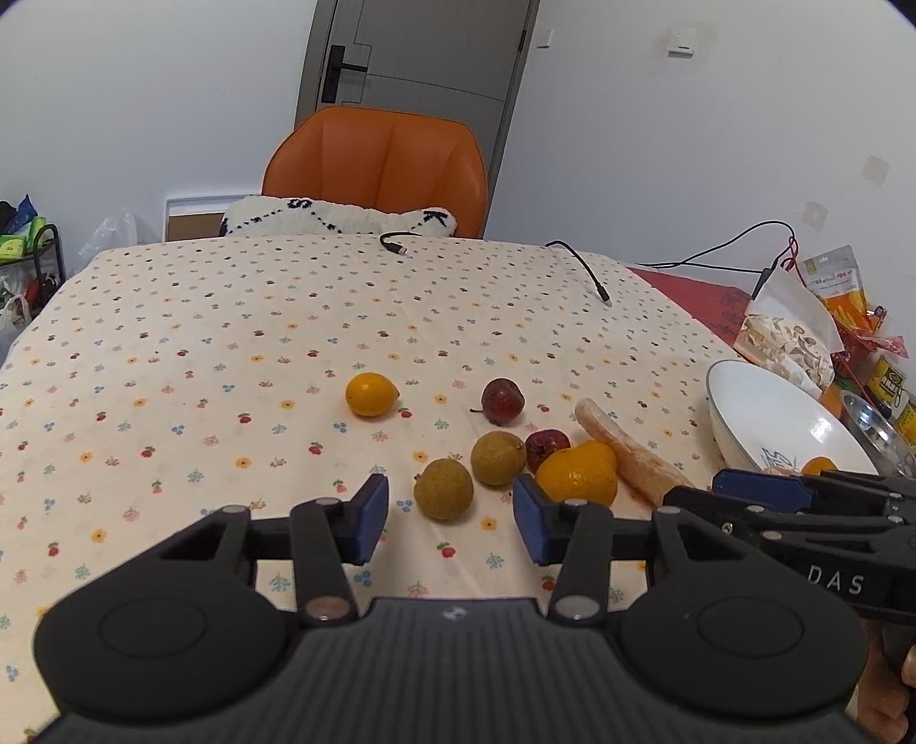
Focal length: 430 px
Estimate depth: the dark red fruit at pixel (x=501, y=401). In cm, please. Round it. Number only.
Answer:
23
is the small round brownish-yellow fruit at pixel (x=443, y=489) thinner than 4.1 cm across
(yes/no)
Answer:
yes
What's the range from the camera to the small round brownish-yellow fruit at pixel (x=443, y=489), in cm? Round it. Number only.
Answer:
17
